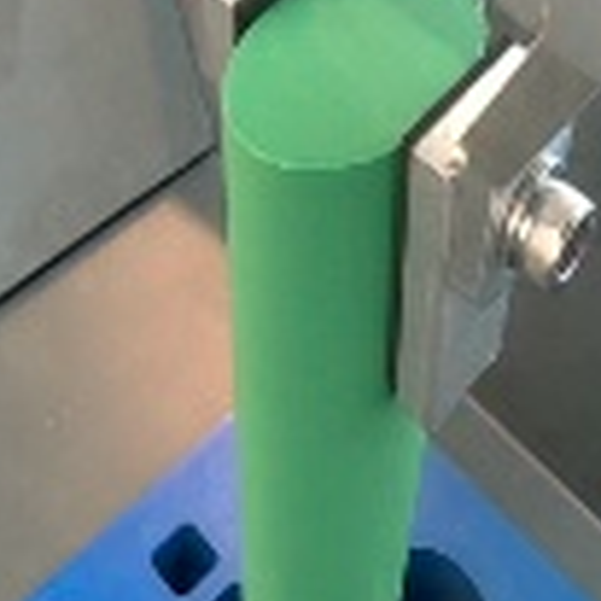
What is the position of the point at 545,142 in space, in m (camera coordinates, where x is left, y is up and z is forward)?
(-0.029, 0.014, 0.109)

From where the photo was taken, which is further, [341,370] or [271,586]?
[271,586]

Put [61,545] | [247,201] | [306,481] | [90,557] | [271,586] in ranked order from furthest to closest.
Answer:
[61,545] > [90,557] > [271,586] > [306,481] > [247,201]

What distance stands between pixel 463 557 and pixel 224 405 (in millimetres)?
162

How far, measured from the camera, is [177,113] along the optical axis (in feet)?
1.989

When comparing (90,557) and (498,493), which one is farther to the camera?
(498,493)

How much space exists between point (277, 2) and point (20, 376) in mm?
407

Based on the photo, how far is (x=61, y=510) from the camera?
0.455m

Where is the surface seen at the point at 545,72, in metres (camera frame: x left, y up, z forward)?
(-0.029, 0.020, 0.112)

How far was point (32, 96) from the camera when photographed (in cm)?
56.1

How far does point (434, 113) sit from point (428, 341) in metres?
0.022

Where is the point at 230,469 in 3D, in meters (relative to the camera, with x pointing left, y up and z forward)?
(0.031, -0.057, 0.406)

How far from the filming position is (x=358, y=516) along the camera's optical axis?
0.149m

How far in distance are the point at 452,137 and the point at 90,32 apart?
0.504m

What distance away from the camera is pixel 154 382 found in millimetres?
502

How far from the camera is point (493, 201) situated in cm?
10.9

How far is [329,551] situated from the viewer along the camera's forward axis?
153 millimetres

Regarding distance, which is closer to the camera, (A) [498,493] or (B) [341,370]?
(B) [341,370]

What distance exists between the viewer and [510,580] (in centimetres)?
37.2

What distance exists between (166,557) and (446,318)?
0.290 metres

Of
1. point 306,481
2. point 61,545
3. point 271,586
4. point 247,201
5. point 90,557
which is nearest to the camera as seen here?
point 247,201

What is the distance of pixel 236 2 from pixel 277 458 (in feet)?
0.167

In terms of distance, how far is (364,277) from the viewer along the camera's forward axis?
12.3cm
